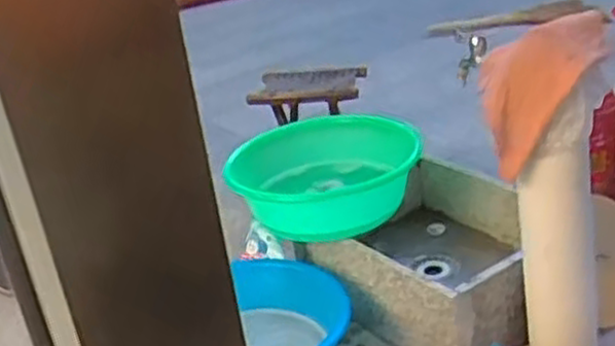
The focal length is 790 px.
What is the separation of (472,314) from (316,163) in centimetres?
53.2

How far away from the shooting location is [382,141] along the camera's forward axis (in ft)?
5.36

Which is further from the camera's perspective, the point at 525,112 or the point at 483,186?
the point at 483,186

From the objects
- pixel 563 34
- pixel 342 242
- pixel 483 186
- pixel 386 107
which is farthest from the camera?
pixel 386 107

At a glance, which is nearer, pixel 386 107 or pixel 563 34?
pixel 563 34

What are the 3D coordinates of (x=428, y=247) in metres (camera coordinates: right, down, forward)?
(0.255, 0.157, 1.660)

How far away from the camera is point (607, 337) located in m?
1.38

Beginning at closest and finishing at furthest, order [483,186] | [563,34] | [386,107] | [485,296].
[563,34], [485,296], [483,186], [386,107]

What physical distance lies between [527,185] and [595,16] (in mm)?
262

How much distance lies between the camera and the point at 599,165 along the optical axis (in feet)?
5.30

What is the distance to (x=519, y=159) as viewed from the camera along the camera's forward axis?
1180mm

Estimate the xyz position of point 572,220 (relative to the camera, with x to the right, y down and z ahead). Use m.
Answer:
(0.435, 0.079, 1.295)

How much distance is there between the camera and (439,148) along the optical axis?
2.68m

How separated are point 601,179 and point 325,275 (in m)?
0.62

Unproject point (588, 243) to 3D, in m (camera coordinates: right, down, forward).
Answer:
(0.490, 0.123, 1.372)

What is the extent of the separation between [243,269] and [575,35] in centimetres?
80.4

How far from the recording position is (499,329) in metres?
1.35

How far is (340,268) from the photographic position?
150.6cm

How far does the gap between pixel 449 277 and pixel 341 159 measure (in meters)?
0.33

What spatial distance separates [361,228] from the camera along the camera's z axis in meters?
1.47

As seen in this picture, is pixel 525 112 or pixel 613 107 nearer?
pixel 525 112

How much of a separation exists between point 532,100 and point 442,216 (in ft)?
2.10

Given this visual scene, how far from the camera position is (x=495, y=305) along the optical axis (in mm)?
1331
